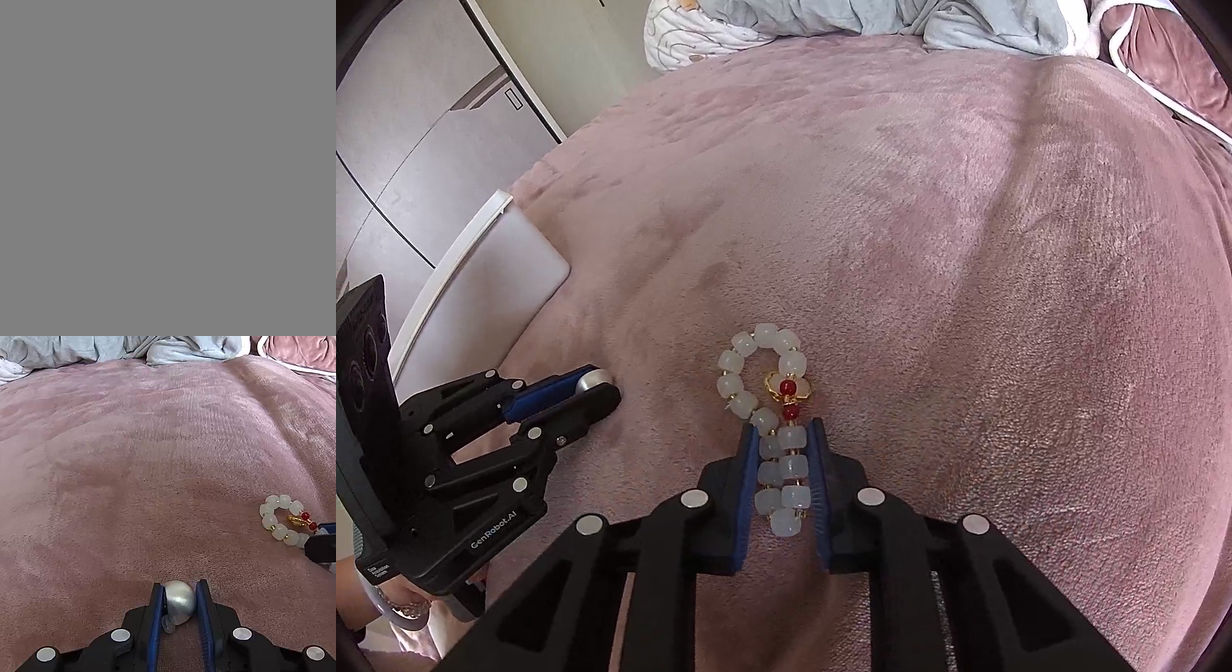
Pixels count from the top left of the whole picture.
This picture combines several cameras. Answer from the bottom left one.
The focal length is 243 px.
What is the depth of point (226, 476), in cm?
18.5
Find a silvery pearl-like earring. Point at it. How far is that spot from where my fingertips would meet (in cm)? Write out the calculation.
Where the fingertips would meet: pixel (175, 591), depth: about 13.1 cm
Silvery pearl-like earring: pixel (180, 604), depth: about 11.4 cm
Ahead = object depth - fingertip depth = 11.4 - 13.1 = -1.7 cm
Right of the fingertips: about 0.3 cm
Down from the fingertips: about 0.2 cm
Distance = sqrt(ahead^2 + right^2 + down^2) = sqrt((-1.7)^2 + 0.3^2 + 0.2^2) = 1.7 cm
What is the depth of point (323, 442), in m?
0.221
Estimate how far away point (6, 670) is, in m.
0.096
